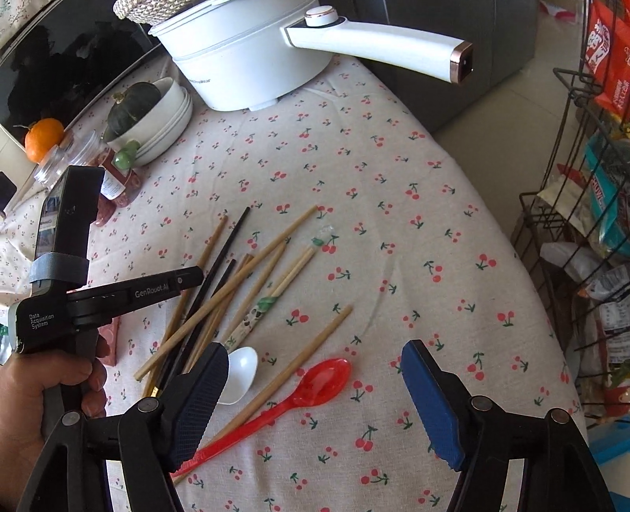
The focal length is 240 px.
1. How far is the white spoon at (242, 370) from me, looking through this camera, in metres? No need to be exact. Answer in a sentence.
Looking through the camera, the white spoon at (242, 370) is about 0.20 meters away.
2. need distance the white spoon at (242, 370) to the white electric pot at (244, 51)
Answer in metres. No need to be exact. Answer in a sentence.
The estimated distance from the white electric pot at (244, 51) to the white spoon at (242, 370) is 0.34 meters.
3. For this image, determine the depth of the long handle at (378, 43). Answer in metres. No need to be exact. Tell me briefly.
The long handle at (378, 43) sits 0.21 meters from the camera.
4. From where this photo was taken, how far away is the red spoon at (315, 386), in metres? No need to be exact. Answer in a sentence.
Looking through the camera, the red spoon at (315, 386) is about 0.19 meters away.
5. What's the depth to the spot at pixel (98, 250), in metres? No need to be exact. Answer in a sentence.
The range from the camera to the spot at pixel (98, 250) is 0.35 meters.
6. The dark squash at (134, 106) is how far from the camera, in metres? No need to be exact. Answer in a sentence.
The distance between the lens and the dark squash at (134, 106) is 0.33 meters.
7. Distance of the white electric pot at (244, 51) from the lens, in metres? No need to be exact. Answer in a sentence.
The range from the camera to the white electric pot at (244, 51) is 0.27 meters.
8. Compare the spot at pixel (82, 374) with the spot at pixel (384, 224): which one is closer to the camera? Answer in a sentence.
Of the spot at pixel (384, 224) and the spot at pixel (82, 374), the one nearer the lens is the spot at pixel (82, 374).
